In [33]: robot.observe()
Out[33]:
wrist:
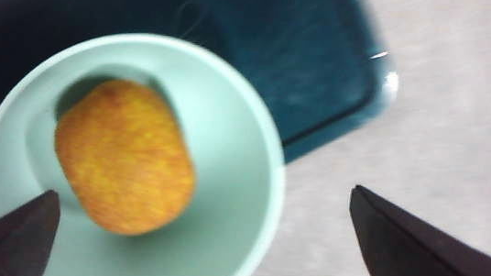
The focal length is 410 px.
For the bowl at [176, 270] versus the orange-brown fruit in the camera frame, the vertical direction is down.
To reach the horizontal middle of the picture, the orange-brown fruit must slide right.
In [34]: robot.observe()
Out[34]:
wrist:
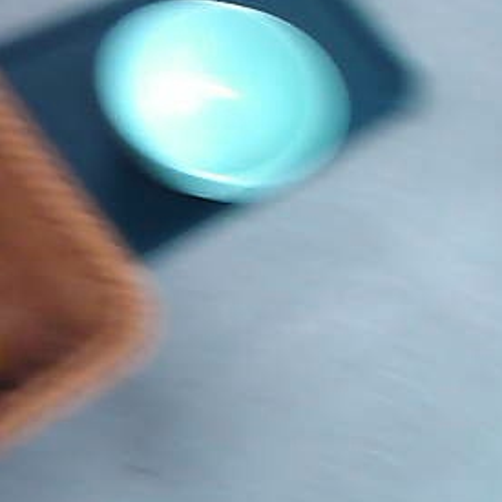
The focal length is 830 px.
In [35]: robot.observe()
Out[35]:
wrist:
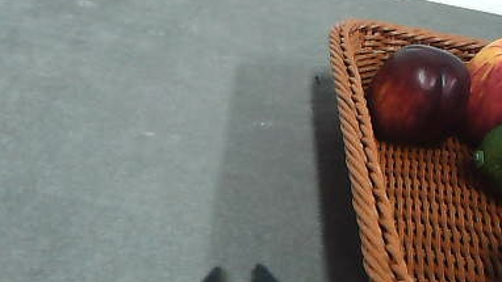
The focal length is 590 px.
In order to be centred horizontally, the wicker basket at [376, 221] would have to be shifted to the left.
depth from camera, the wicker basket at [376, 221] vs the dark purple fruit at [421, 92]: closer
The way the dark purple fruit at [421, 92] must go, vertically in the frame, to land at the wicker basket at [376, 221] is down.
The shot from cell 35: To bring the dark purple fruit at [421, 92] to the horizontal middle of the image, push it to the left.
